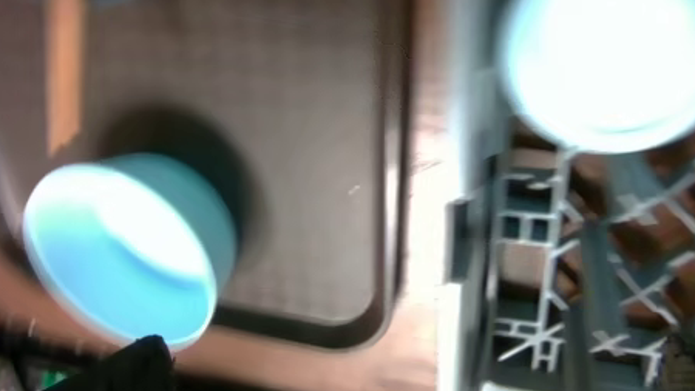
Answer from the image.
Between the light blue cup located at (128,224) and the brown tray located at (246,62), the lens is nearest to the brown tray.
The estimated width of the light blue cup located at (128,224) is 11.3 cm.
